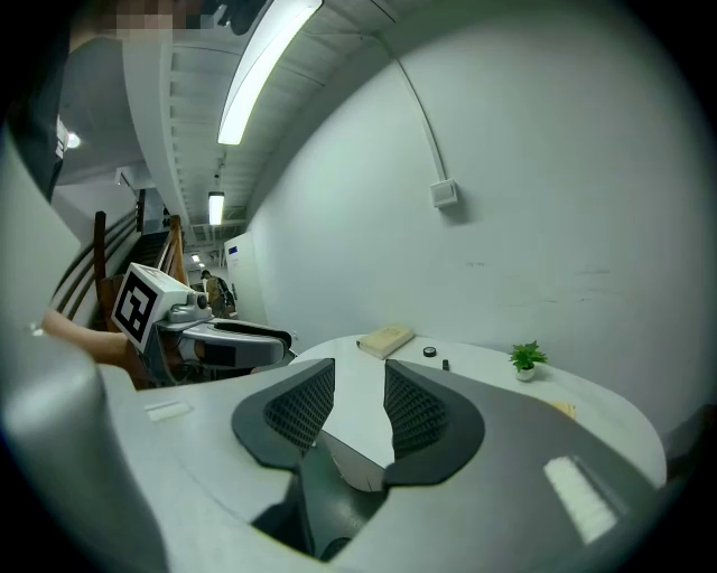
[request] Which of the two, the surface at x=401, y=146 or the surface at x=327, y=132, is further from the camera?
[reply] the surface at x=327, y=132
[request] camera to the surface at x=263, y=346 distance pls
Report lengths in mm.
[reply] about 122 millimetres
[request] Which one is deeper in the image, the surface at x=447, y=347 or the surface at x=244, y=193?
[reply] the surface at x=244, y=193
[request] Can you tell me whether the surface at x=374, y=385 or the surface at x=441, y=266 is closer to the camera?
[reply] the surface at x=374, y=385
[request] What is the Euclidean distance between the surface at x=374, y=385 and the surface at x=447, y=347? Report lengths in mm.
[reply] about 334 millimetres
